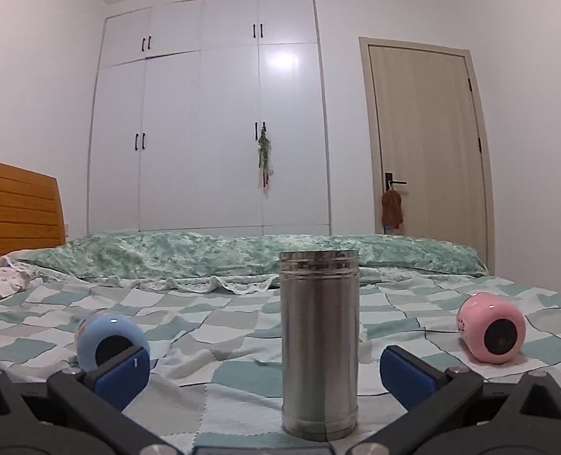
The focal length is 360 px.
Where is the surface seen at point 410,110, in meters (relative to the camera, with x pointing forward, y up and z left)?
(2.404, 0.851, -0.931)

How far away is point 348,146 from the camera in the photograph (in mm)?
2399

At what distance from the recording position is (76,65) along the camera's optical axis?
7.124ft

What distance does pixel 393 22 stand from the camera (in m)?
2.44

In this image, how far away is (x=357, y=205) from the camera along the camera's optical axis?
2.38 meters

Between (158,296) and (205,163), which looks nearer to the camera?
(158,296)

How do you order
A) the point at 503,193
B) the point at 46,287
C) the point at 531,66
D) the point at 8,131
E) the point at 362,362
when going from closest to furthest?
the point at 362,362 → the point at 46,287 → the point at 8,131 → the point at 531,66 → the point at 503,193

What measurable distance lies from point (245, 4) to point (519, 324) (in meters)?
2.88

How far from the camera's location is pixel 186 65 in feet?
8.05

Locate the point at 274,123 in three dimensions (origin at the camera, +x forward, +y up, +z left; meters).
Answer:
(2.417, 0.711, 0.038)

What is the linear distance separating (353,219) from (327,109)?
2.560ft

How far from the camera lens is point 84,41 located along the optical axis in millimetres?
2227

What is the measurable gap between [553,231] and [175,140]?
8.276 feet

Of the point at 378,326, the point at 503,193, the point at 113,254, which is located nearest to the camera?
the point at 378,326

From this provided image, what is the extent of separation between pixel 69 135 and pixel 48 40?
2.322 ft

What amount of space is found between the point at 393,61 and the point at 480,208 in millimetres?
1249

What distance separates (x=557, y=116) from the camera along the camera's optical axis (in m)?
1.54

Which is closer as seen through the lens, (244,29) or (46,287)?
(46,287)

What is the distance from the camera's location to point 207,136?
2424 mm

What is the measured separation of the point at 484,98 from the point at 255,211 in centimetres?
197.8

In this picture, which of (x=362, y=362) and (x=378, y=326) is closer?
(x=362, y=362)

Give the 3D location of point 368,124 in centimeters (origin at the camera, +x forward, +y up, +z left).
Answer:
(240.4, 71.9, -61.0)

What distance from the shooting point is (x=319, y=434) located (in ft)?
0.79
